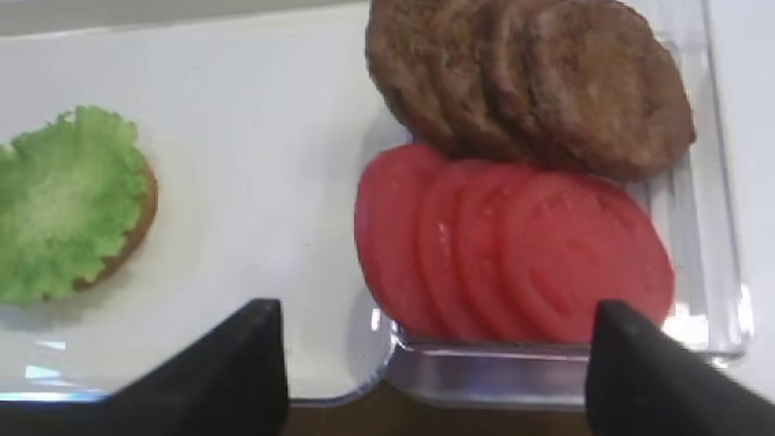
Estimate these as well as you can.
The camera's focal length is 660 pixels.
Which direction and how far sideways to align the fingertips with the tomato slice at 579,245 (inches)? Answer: right by 2.3in
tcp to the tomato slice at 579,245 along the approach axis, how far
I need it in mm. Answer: 147mm
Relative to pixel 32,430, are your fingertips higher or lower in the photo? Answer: higher
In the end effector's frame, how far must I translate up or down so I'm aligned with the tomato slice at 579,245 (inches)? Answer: down by 1.8in
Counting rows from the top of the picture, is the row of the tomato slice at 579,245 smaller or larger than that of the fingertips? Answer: smaller
